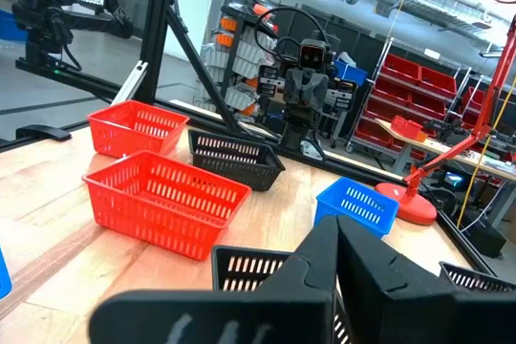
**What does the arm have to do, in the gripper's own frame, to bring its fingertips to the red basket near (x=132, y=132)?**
left 26.2 centimetres, down 4.3 centimetres and forward 34.5 centimetres

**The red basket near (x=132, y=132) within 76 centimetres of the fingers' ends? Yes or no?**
yes

